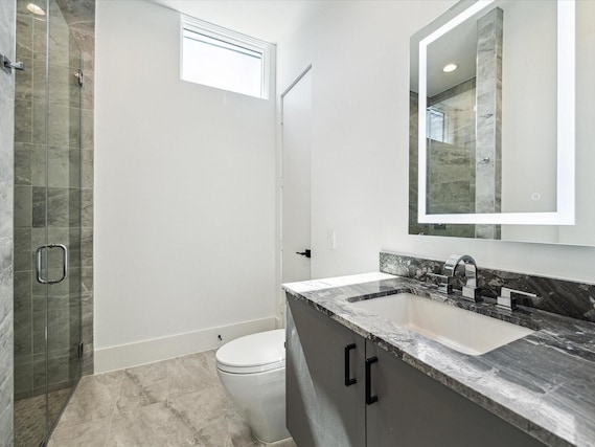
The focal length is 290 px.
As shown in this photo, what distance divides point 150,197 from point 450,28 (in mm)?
2276

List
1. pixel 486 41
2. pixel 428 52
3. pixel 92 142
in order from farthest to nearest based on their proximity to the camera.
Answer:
pixel 92 142, pixel 428 52, pixel 486 41

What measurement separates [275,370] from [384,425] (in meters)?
0.78

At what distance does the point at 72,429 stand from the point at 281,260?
1805 mm

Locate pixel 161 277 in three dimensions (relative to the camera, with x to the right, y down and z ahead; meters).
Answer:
(-1.14, 0.46, 2.41)

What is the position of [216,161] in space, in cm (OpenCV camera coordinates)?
(-73, -56, 262)

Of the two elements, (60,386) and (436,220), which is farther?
(60,386)

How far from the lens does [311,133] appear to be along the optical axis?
2.26 meters

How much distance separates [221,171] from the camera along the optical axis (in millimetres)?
2641

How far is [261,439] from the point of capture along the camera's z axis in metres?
1.50

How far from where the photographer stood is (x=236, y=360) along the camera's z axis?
1.46 m

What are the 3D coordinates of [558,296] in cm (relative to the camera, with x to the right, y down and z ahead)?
(79, 22, 85)

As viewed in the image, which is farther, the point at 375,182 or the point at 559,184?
the point at 375,182

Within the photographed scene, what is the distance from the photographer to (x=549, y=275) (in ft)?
2.90

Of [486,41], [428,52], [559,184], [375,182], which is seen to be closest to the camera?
[559,184]

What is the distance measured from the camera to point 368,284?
1.28 metres

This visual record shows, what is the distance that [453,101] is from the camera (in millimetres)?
1196

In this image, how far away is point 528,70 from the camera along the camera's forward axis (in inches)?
37.3

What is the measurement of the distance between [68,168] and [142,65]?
3.43 feet

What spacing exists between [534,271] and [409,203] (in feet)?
1.87

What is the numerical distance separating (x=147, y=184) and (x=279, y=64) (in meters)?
1.68

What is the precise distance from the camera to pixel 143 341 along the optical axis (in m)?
2.33

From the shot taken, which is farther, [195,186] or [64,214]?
[195,186]
